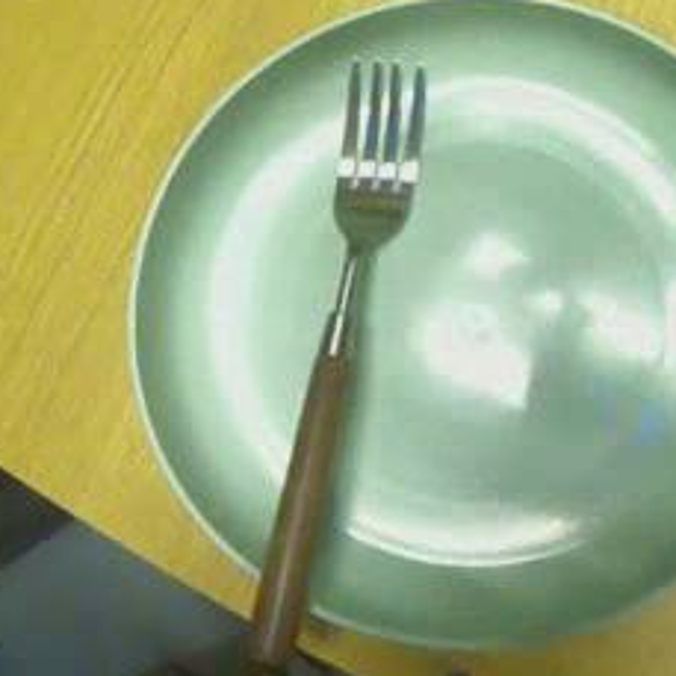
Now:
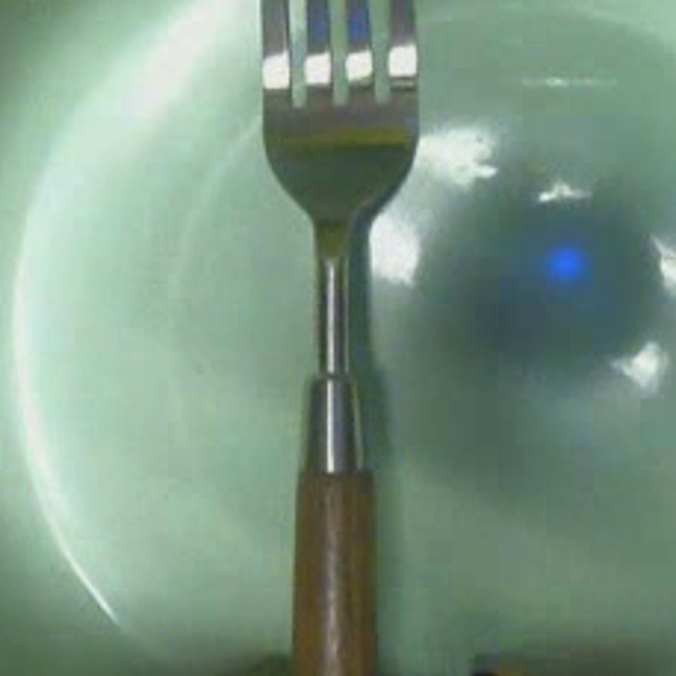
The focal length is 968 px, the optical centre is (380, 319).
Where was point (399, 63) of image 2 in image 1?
[407, 174]
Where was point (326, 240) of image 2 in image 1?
[371, 254]
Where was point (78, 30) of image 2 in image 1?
[249, 149]
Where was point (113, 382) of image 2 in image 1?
[260, 327]
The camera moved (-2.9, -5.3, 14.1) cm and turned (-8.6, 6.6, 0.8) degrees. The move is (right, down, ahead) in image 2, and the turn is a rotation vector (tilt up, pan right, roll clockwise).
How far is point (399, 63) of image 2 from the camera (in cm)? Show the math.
Same point in image 1: (407, 174)
Lens distortion: too large to triangulate
Estimated depth ≈ 14.6 cm
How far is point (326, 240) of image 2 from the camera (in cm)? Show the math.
Same point in image 1: (371, 254)
Lens distortion: too large to triangulate
Estimated depth ≈ 14.8 cm
